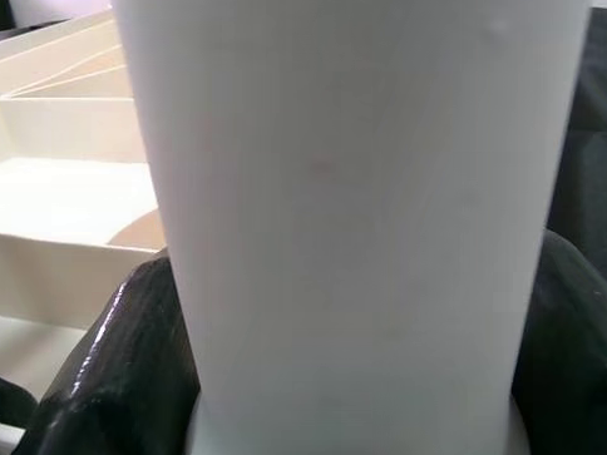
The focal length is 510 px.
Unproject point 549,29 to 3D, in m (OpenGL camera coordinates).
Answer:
(0.025, 0.020, -0.051)

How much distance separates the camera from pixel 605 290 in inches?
2.50

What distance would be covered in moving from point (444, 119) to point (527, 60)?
1.0cm

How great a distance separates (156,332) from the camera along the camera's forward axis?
61 millimetres

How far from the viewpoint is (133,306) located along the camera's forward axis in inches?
2.52

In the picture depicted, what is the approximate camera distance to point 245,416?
0.195ft

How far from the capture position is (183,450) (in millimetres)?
62

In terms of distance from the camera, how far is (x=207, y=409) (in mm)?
63

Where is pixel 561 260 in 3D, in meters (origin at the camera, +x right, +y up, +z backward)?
(0.034, -0.004, -0.067)

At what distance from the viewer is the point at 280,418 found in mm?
58

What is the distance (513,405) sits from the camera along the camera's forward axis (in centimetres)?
6.5
